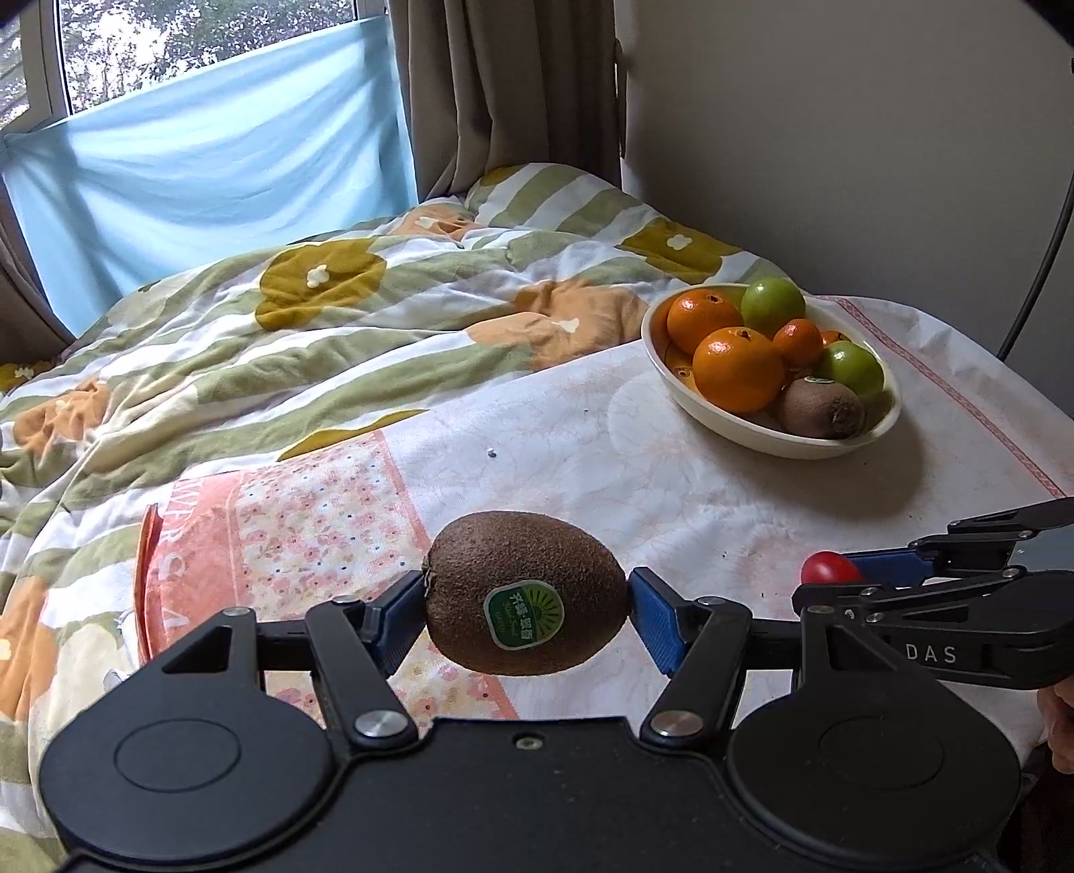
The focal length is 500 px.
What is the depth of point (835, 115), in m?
0.666
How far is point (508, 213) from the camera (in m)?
1.049
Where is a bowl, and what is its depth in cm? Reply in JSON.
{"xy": [751, 432], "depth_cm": 26.5}
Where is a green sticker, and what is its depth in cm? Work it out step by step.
Position in the image: (523, 614)
Endpoints: (488, 624), (562, 603)
Apparent size = sqrt((562 - 488)**2 + (624 - 603)**2) = 77 px
True size ~ 2.0 cm
Distance from the camera = focal length * true size / apparent size = 500 * 2.0 / 77 = 13.0 cm
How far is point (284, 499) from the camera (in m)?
0.284
